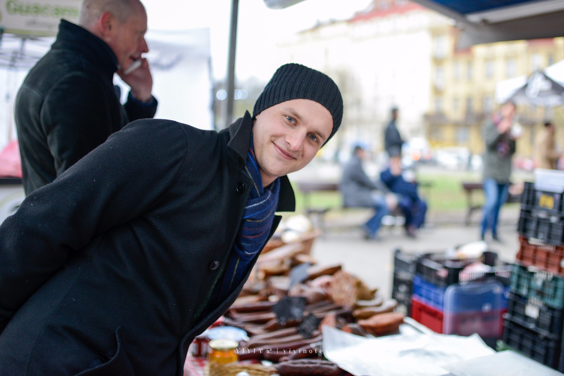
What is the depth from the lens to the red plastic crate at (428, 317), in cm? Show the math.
Edges: (413, 296), (441, 333)
Real span across the line of sight: about 35.3 cm
Apparent span = sqrt((441 - 413)^2 + (333 - 296)^2) = 46 px
Focal length: about 420 px
Depth = focal length * real span / apparent span = 420 * 35.3 / 46 = 322.3 cm
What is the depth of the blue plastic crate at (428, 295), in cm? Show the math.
Edges: (412, 285), (443, 299)
Real span across the line of sight: about 25.9 cm
Apparent span = sqrt((443 - 412)^2 + (299 - 285)^2) = 34 px
Depth = focal length * real span / apparent span = 420 * 25.9 / 34 = 319.9 cm
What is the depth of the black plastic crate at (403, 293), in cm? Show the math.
Edges: (408, 272), (405, 314)
Real span across the line of sight: about 35.1 cm
Apparent span = sqrt((408 - 405)^2 + (314 - 272)^2) = 42 px
Depth = focal length * real span / apparent span = 420 * 35.1 / 42 = 351.0 cm
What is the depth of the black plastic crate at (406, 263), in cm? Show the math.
Edges: (403, 251), (403, 280)
Real span across the line of sight: about 23.8 cm
Apparent span = 280 - 251 = 29 px
Depth = focal length * real span / apparent span = 420 * 23.8 / 29 = 344.7 cm
